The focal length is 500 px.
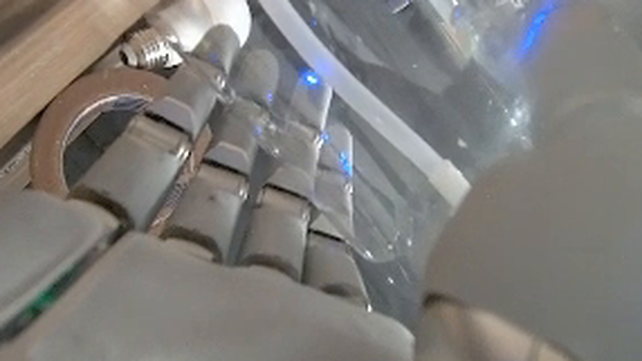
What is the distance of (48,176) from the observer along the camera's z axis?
288 millimetres

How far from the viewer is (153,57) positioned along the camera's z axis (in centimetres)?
31.9

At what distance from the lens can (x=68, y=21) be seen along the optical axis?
189 mm

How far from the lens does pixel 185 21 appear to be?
328mm

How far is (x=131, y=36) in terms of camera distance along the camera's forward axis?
31.3 centimetres
